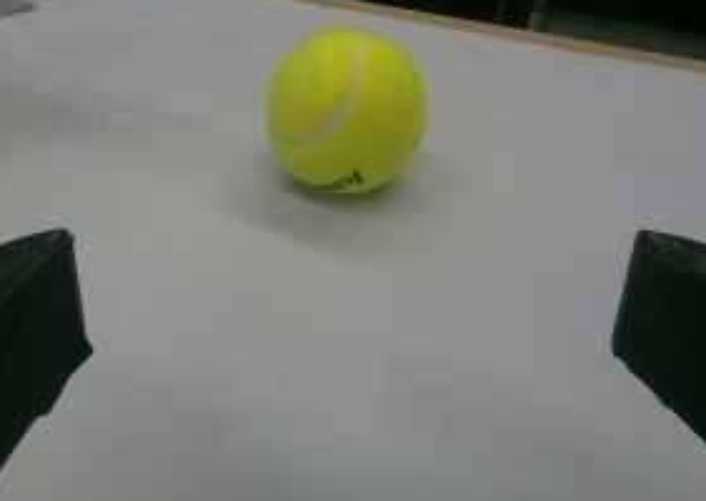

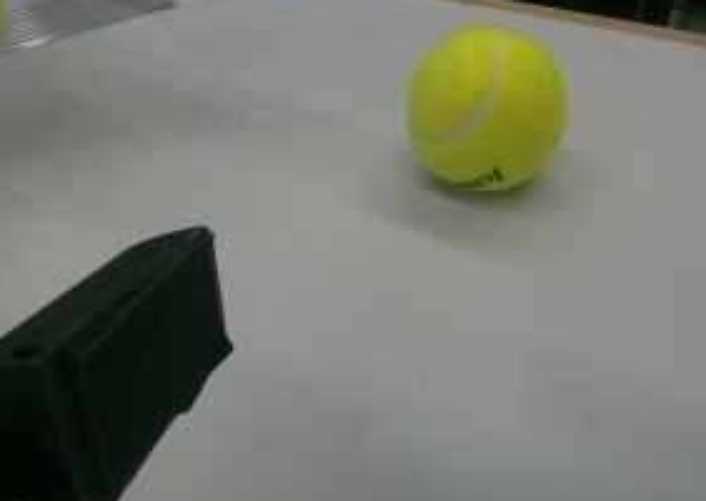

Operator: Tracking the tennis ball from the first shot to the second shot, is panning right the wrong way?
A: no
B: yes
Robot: A
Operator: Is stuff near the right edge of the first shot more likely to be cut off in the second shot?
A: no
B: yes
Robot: B
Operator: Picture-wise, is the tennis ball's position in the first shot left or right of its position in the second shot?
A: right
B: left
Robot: B
